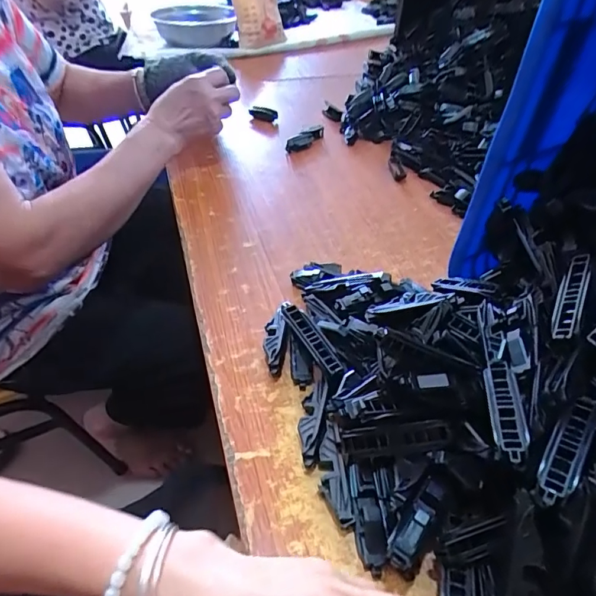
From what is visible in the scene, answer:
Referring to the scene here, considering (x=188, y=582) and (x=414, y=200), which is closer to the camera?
(x=188, y=582)

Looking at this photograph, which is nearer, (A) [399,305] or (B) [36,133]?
(A) [399,305]

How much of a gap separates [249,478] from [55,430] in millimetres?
562

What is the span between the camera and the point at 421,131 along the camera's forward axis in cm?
70.2

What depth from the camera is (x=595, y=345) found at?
1.033 feet

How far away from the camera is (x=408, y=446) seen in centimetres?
32.2

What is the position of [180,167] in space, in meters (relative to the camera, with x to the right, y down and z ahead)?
(-0.163, -0.182, 0.647)

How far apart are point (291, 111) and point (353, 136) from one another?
0.181m

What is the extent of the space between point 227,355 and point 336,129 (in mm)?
487

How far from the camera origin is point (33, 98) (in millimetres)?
665

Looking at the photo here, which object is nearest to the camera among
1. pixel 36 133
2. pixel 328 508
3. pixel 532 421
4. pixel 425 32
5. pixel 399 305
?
pixel 532 421

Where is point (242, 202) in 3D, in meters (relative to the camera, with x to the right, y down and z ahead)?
(-0.069, -0.120, 0.582)

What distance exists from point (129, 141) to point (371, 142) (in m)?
0.361

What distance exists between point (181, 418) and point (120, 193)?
0.360 meters

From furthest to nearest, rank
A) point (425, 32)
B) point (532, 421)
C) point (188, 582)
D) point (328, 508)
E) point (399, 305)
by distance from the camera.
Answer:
point (425, 32) → point (399, 305) → point (328, 508) → point (532, 421) → point (188, 582)

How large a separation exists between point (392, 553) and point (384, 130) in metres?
0.612

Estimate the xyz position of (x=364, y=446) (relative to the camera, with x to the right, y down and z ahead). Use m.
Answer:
(0.047, 0.106, 0.331)

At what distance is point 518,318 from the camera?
0.354 m

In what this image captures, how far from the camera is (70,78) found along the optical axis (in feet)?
2.453

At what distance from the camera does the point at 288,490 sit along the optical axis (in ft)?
1.103

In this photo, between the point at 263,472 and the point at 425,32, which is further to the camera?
the point at 425,32

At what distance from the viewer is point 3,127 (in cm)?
53.7

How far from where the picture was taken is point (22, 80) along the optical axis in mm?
663
